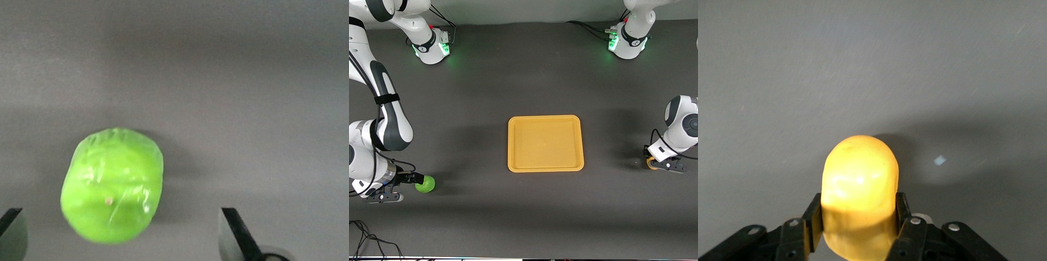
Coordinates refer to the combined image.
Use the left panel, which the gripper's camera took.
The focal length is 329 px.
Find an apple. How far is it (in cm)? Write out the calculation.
Pixel: (112, 186)
Edge pixels: (94, 242), (131, 130)
Apparent size = sqrt((131 - 94)**2 + (242 - 130)**2) = 118 px
Actual size ~ 7.4 cm
Depth = focal length * actual size / apparent size = 329 * 7.4 / 118 = 20.6 cm
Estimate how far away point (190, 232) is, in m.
0.269
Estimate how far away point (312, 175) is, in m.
0.264
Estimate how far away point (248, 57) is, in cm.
25.7
